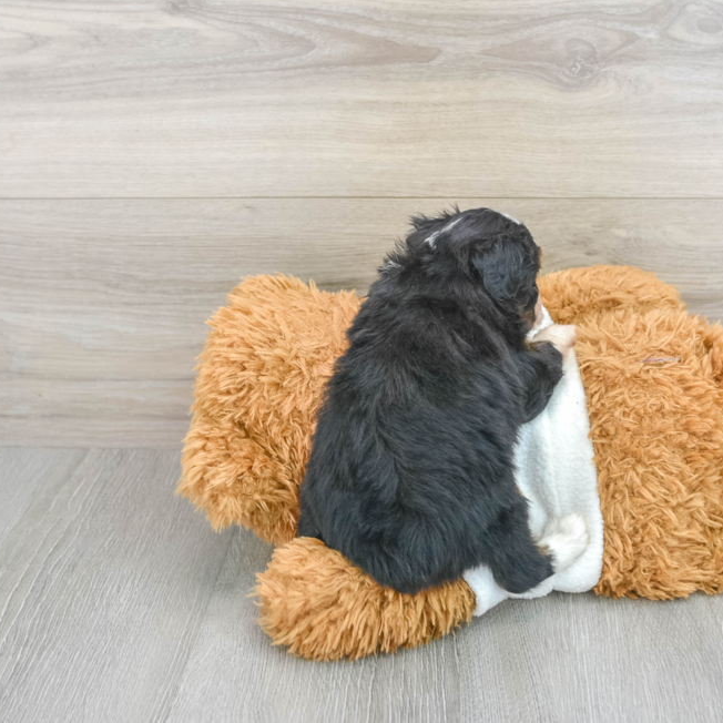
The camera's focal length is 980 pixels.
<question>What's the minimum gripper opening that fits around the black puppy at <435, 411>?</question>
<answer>131 millimetres</answer>
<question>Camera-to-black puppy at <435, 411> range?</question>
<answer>614 millimetres</answer>
